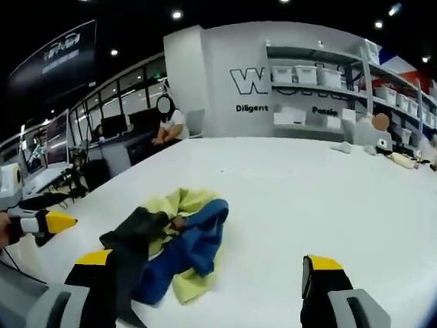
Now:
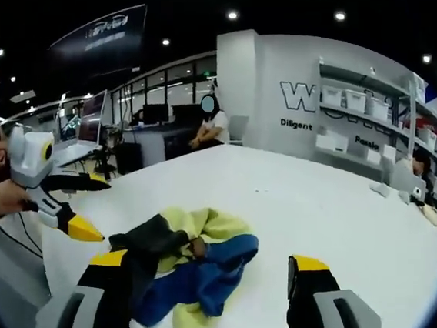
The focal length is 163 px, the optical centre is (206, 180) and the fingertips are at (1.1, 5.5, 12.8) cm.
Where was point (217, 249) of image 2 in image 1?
[194, 217]
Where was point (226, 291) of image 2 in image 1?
[212, 250]
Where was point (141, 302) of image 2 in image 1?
[139, 284]
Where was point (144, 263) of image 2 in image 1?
[135, 251]
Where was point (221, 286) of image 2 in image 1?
[205, 245]
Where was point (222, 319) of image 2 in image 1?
[217, 275]
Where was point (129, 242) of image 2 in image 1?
[118, 234]
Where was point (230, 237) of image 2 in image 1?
[203, 206]
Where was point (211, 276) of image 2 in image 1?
[194, 239]
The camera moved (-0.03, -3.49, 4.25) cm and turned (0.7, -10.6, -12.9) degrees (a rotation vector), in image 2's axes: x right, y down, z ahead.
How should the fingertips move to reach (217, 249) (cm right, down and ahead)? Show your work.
Match in image 1: (194, 217)
Lens distortion: too large to triangulate
Depth by eye ≈ 21.0 cm
Right of the camera ≈ 1.5 cm
Down from the camera ≈ 9.4 cm
Offset = (right, down, depth) - fingertips = (1.5, 9.4, 21.0) - (1.1, 5.5, 12.8) = (0.4, 3.9, 8.2) cm
Between the fingers? no
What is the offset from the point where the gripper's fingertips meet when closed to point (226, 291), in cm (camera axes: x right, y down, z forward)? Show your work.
Match in image 1: (212, 250)
Lens distortion: too large to triangulate
Depth by eye ≈ 16.8 cm
Right of the camera ≈ 2.5 cm
Down from the camera ≈ 13.8 cm
Offset = (right, down, depth) - fingertips = (2.5, 13.8, 16.8) - (1.1, 5.5, 12.8) = (1.4, 8.3, 4.0) cm
Between the fingers? no
